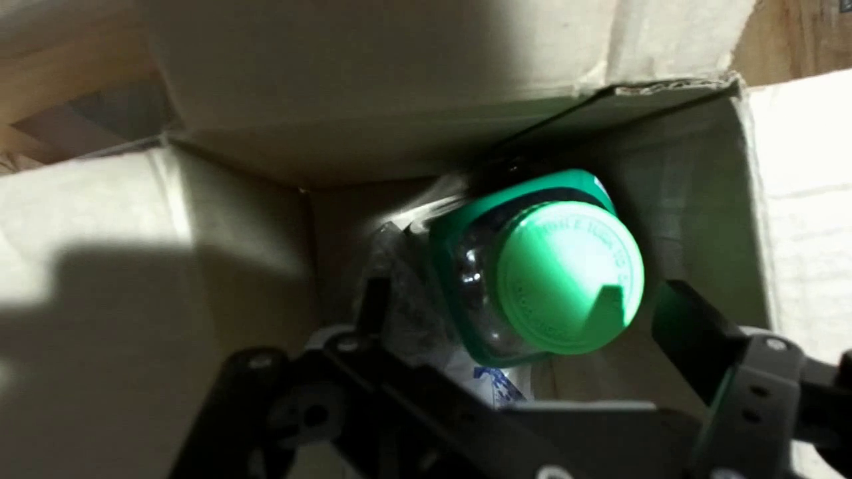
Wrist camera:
Operator: Which is the more faraway one, the green-lidded container or the cardboard box? Answer in a sentence.
Robot: Between the green-lidded container and the cardboard box, the one lying at greater depth is the green-lidded container.
Operator: Could you tell me the width of the green-lidded container? Answer in a sentence.
Robot: The real width of the green-lidded container is roughly 0.082 meters.
Operator: width of the green lid? Answer in a sentence.
Robot: The estimated width of the green lid is 0.058 meters.
